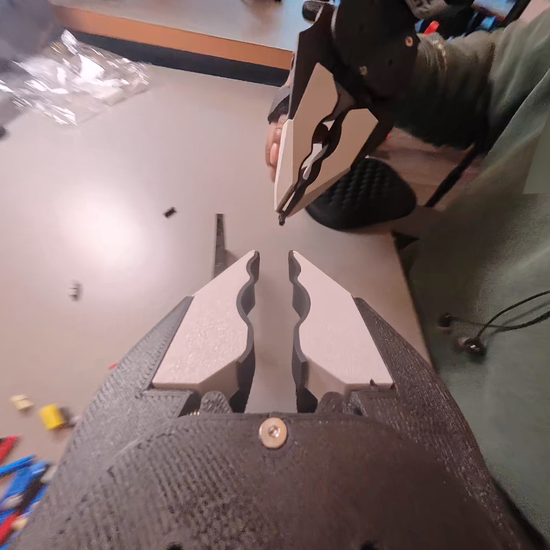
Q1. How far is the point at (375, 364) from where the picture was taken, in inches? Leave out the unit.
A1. 3

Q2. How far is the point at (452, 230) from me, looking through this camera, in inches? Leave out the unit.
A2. 10

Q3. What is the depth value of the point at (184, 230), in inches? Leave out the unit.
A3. 11

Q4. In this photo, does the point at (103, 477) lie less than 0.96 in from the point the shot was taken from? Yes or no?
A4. No

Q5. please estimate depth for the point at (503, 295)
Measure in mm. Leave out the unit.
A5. 193

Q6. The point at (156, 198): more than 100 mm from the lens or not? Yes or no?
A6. Yes

